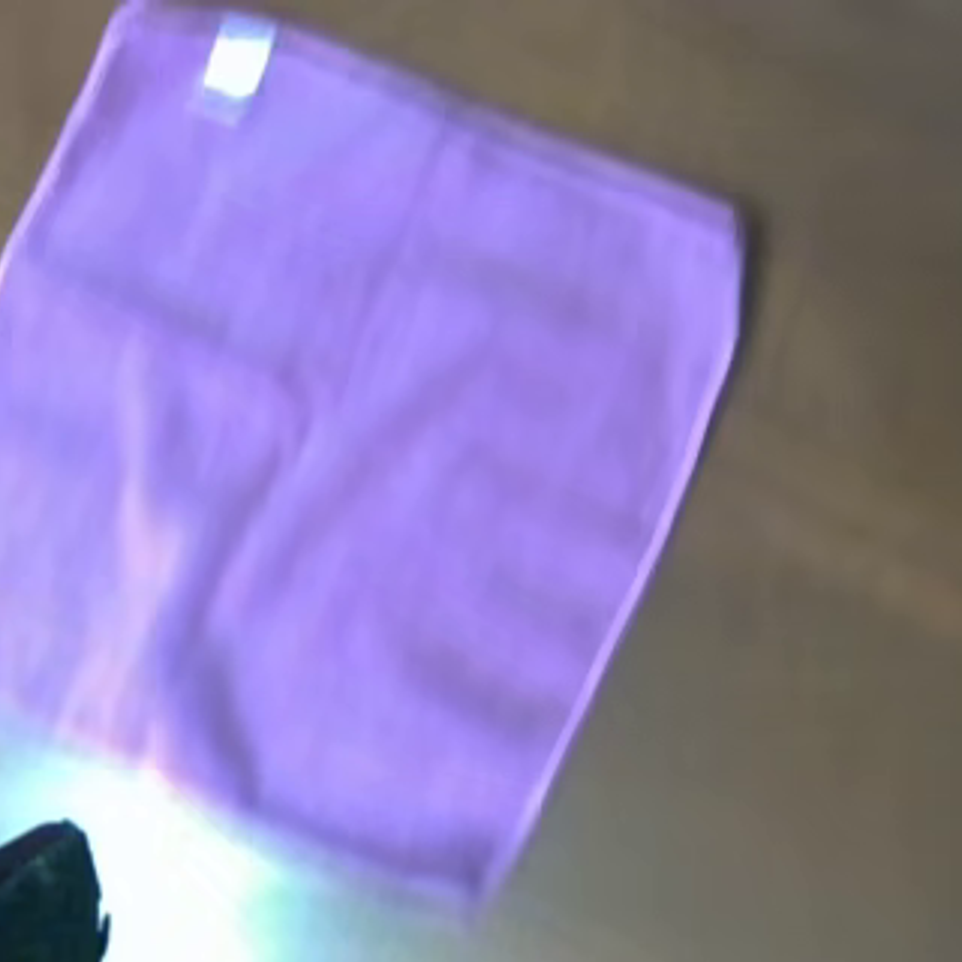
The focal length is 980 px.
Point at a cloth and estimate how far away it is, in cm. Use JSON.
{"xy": [263, 545], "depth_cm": 39.7}
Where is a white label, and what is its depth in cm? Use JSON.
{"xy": [245, 43], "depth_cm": 41.0}
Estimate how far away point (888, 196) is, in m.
0.41
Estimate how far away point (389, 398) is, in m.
0.40
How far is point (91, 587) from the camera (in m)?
0.40
